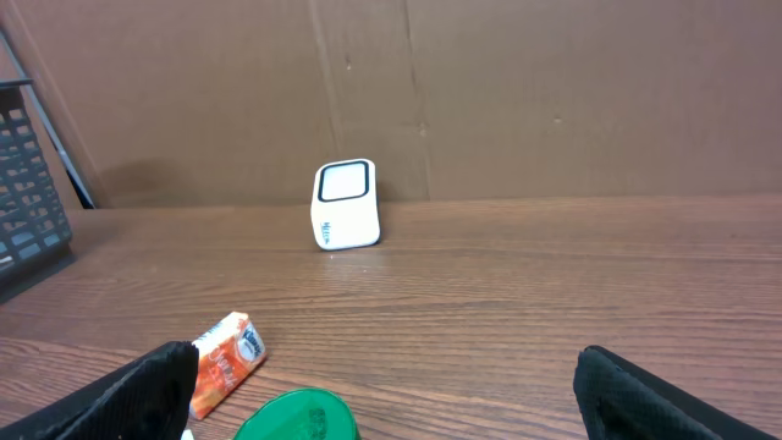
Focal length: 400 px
| the orange pack seen at 232,350 approach depth from the fingertips | 18.7 cm |
| the orange pack seen at 232,350 sideways correction | 13.3 cm to the left |
